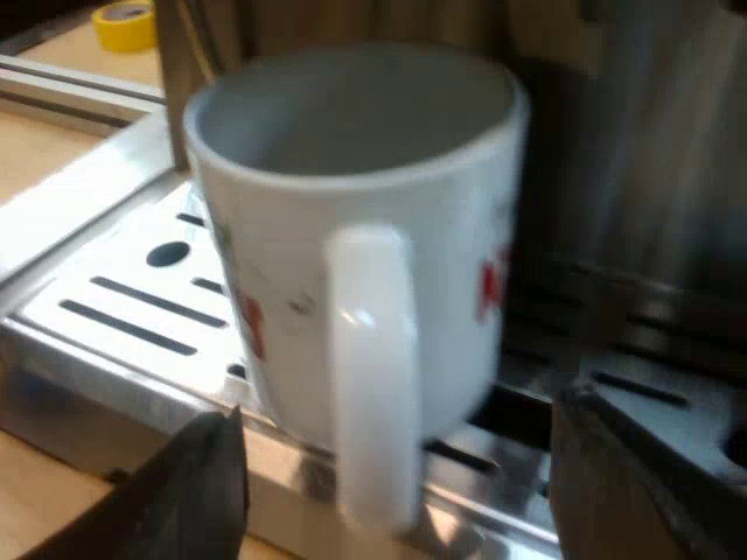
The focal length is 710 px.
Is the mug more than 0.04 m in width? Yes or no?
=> Yes
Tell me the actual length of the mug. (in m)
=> Somewhere around 0.120 m.
